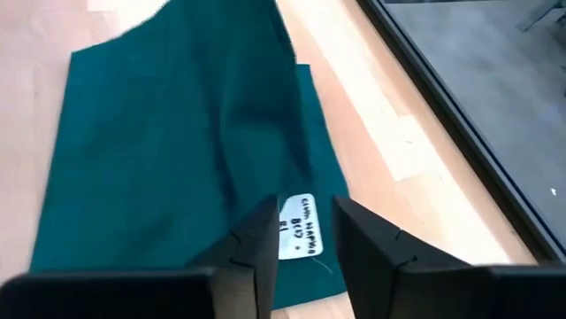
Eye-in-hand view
[request] Measure the gap from the fingertips to the small white label at pixel x=296, y=228. Report lengths in m. Round it. Tell me briefly.
[reply] Straight-line range from the fingertips to the small white label at pixel x=296, y=228: 0.12 metres.
